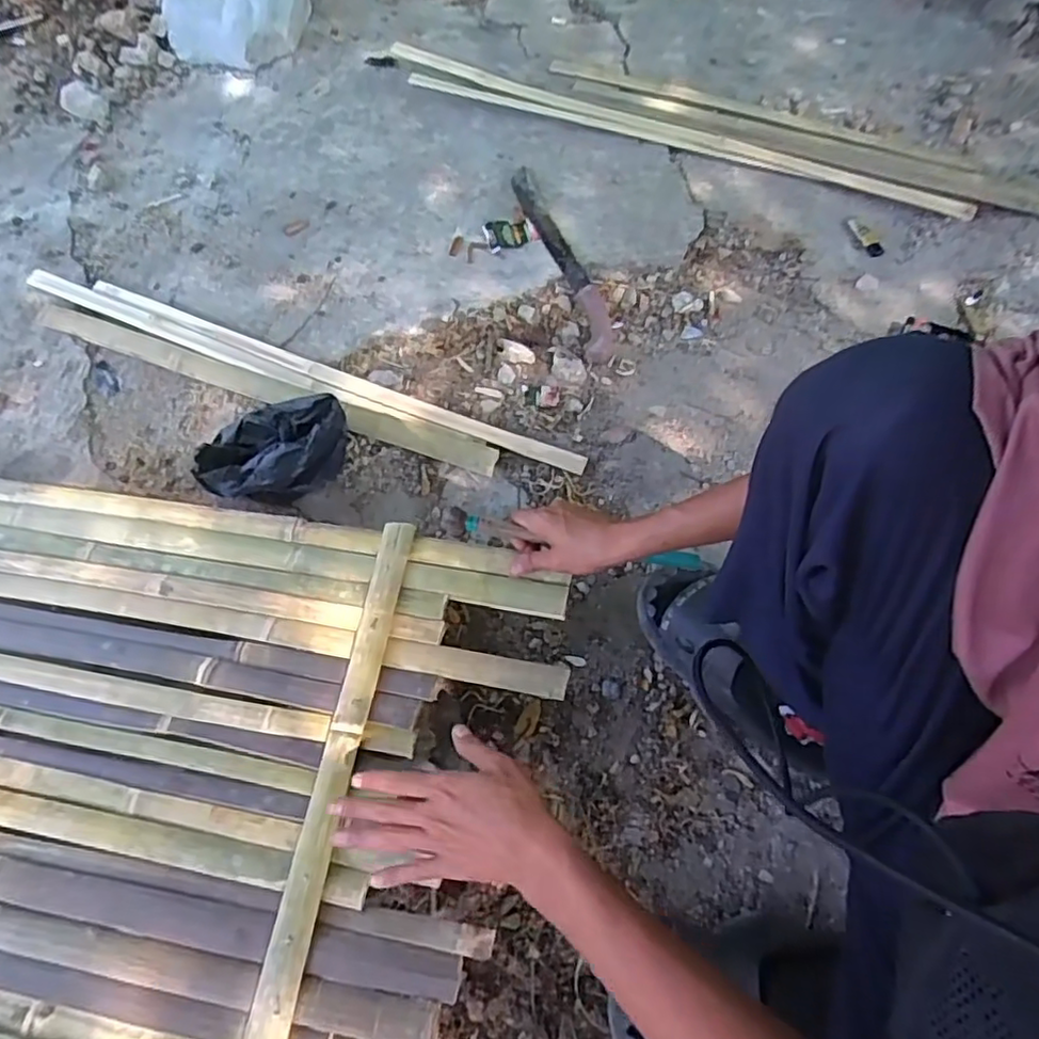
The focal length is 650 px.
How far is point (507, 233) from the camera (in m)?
1.046
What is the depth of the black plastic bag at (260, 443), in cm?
81.9
